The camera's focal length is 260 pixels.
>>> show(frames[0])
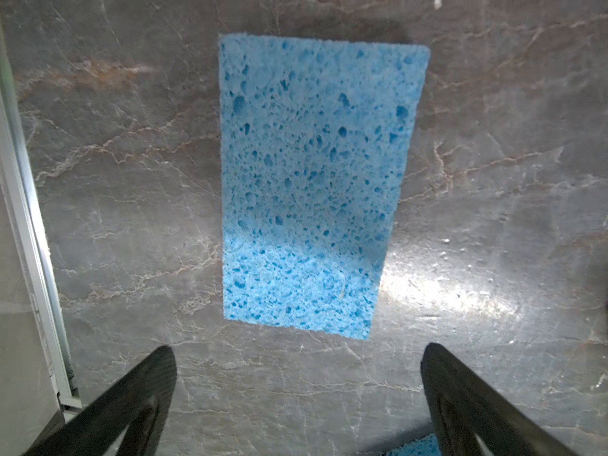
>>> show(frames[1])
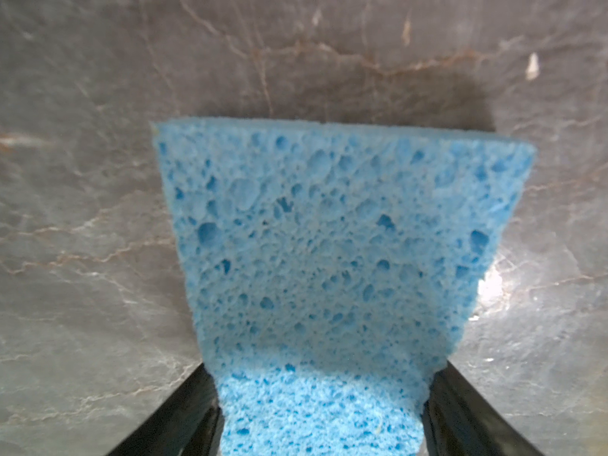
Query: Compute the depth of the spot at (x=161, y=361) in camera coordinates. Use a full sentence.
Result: The spot at (x=161, y=361) appears at a camera distance of 10.4 centimetres.
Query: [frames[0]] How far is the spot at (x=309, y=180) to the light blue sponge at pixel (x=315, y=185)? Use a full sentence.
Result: The distance separating the spot at (x=309, y=180) and the light blue sponge at pixel (x=315, y=185) is roughly 0.3 centimetres.
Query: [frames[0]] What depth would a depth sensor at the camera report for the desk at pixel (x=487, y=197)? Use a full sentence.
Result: The depth of the desk at pixel (x=487, y=197) is 11.5 centimetres.
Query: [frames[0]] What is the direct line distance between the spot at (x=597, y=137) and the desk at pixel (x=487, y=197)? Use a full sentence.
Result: As the crow flies, the spot at (x=597, y=137) to the desk at pixel (x=487, y=197) is 4.3 centimetres.
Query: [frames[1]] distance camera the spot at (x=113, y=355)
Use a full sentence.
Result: The camera is separated from the spot at (x=113, y=355) by 10.3 centimetres.
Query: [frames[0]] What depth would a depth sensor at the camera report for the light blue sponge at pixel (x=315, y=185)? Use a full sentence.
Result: The distance between the lens and the light blue sponge at pixel (x=315, y=185) is 10.6 centimetres.
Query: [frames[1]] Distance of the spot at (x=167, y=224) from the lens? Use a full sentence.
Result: The spot at (x=167, y=224) lies at roughly 7.6 centimetres from the camera.
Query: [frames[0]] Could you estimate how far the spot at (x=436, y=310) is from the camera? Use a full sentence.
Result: The estimated depth of the spot at (x=436, y=310) from the camera is 13.8 centimetres.
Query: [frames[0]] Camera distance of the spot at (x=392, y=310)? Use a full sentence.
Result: Measured from the camera, the spot at (x=392, y=310) is 14.0 centimetres away.
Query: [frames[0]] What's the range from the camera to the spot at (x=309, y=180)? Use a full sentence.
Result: From the lens, the spot at (x=309, y=180) is about 10.5 centimetres away.
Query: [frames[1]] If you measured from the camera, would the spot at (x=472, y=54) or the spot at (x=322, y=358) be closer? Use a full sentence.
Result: Between the spot at (x=472, y=54) and the spot at (x=322, y=358), the lens is nearest to the spot at (x=472, y=54).
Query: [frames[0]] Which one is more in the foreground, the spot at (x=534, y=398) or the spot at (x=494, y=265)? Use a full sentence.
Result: For the spot at (x=534, y=398) versus the spot at (x=494, y=265), closer to the camera is the spot at (x=494, y=265).
